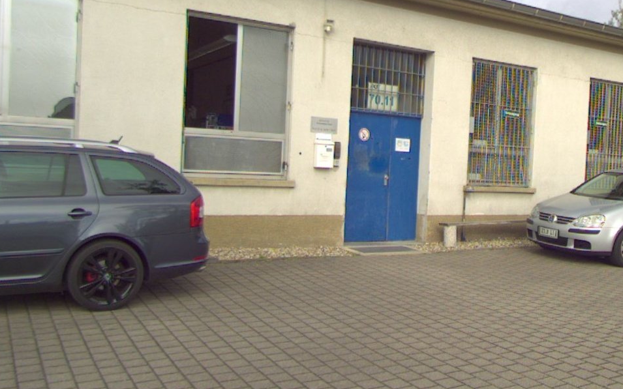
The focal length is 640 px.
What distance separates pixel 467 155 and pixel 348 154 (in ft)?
7.67

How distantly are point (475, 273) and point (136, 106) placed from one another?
4.91 metres

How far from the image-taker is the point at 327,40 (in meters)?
9.97

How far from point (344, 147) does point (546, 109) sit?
4.47 m

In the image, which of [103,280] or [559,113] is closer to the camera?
[103,280]

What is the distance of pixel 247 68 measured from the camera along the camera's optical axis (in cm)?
963

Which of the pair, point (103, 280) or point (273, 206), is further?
point (273, 206)

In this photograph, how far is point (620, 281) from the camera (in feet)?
25.5

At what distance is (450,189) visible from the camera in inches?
443

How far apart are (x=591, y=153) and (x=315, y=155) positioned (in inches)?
258

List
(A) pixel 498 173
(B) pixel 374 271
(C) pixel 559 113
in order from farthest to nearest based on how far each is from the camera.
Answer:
(A) pixel 498 173 > (C) pixel 559 113 > (B) pixel 374 271

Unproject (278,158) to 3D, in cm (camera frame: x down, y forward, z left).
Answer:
(-53, 982, 46)

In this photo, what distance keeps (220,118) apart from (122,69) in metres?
3.14

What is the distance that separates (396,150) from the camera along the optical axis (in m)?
11.1

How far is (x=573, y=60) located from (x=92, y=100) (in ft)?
29.7

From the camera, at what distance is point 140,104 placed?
8856 millimetres

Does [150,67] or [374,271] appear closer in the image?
[374,271]

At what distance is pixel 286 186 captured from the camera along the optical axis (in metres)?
9.89

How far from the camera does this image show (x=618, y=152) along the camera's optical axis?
43.6ft

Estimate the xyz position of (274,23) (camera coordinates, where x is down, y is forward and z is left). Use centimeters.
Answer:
(-246, 970, 53)

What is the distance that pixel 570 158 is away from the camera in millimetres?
12523

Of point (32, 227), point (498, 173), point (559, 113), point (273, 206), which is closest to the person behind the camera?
point (32, 227)

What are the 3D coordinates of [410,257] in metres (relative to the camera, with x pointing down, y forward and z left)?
(0.85, 9.07, -1.41)
